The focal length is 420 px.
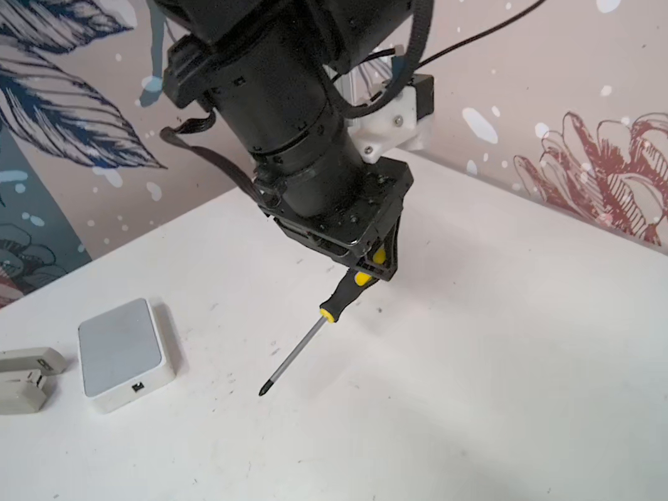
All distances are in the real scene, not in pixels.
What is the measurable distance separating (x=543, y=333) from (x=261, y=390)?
0.260 metres

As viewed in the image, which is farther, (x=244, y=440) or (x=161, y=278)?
(x=161, y=278)

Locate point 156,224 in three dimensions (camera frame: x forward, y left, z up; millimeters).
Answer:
(660, 262, 32)

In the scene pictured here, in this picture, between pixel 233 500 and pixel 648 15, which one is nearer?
pixel 233 500

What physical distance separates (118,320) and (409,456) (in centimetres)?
30.6

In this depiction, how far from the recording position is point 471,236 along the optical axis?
1.608 ft

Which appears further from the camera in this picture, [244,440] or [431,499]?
[244,440]

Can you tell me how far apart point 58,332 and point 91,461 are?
0.171 metres

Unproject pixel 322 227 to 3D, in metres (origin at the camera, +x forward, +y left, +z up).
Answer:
(0.274, 0.006, 0.013)

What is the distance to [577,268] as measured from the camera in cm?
43.0

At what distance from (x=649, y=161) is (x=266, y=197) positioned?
42.4 centimetres

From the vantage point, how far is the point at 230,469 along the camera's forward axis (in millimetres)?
320

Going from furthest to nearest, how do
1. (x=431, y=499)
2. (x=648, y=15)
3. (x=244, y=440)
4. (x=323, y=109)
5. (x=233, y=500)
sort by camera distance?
1. (x=648, y=15)
2. (x=244, y=440)
3. (x=233, y=500)
4. (x=431, y=499)
5. (x=323, y=109)

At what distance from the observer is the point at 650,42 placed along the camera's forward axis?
0.412 m

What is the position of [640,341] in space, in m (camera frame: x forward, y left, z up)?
(0.352, -0.275, -0.077)

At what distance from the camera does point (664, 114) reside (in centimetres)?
42.5

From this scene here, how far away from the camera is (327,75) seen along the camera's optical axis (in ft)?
0.788

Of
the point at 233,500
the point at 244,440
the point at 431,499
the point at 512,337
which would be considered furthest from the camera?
the point at 512,337

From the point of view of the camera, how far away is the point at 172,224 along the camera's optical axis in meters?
0.592

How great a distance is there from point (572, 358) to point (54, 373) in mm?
478

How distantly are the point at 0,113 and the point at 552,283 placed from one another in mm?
615

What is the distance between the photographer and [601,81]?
0.459 metres

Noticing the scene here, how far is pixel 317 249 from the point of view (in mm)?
296
